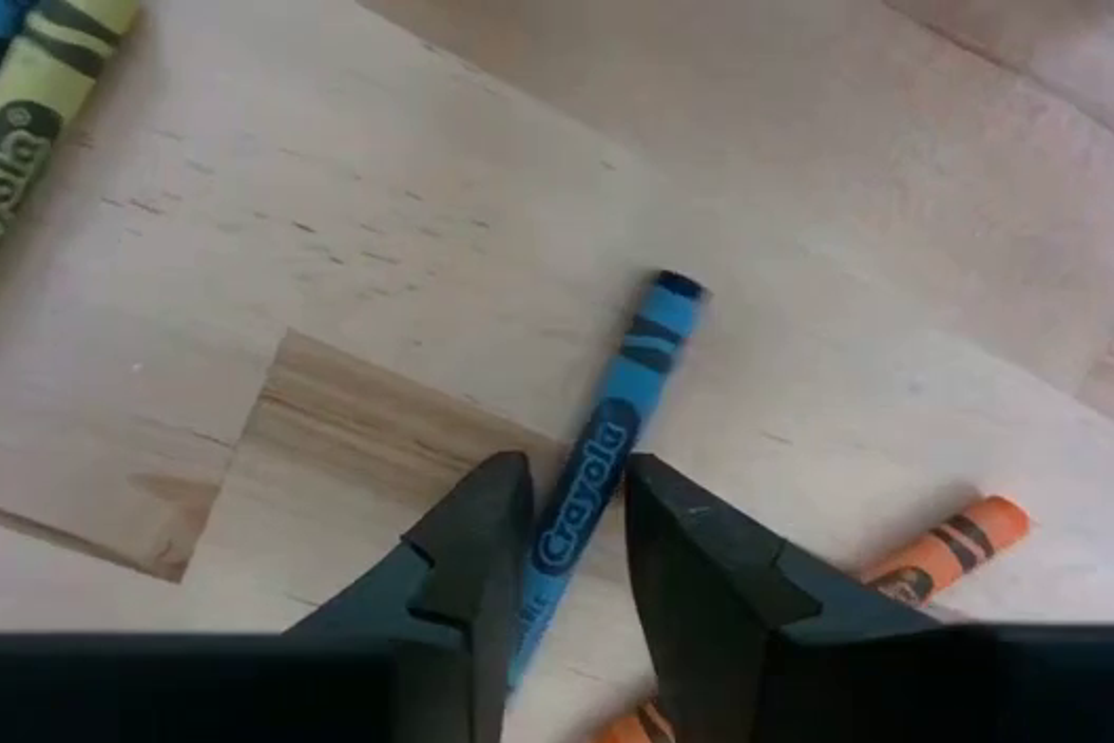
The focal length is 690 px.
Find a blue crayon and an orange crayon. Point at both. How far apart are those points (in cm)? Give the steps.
Blue crayon: at (661, 328), depth: about 10.3 cm
Orange crayon: at (925, 568), depth: about 11.7 cm
Difference across the image: about 6.3 cm
Depth difference = 11.7 - 10.3 = 1.4 cm
Distance = sqrt(difference across the image^2 + depth difference^2) = sqrt(6.3^2 + 1.4^2) = 6.5 cm
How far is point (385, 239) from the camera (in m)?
0.097
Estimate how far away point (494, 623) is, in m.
0.077
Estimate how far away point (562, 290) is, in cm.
10.3
